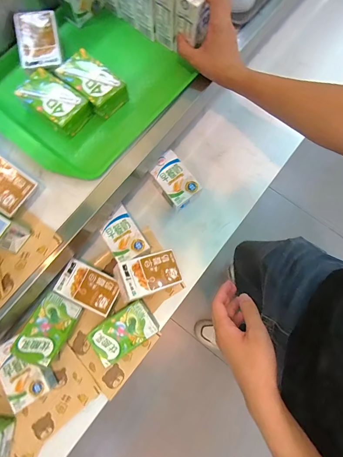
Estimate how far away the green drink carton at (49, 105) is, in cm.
48.7
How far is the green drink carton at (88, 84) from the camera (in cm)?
49.8
